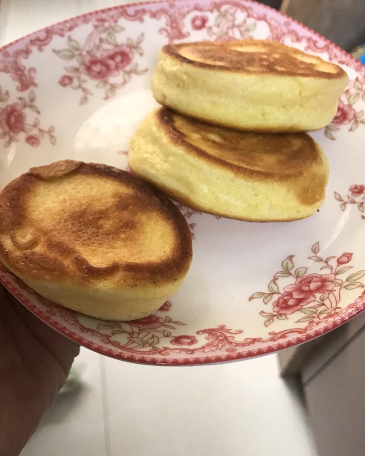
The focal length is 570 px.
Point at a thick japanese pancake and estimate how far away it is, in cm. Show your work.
Position in the image: (230, 167)
Edge pixels: (130, 146), (324, 188)
Apparent span = sqrt((324 - 130)^2 + (188 - 146)^2) = 198 px
Physical span: about 8.8 cm
Distance = focal length * physical span / apparent span = 570 * 8.8 / 198 = 25.3 cm
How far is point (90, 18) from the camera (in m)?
0.297
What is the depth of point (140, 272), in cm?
22.0
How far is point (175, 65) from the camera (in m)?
0.258
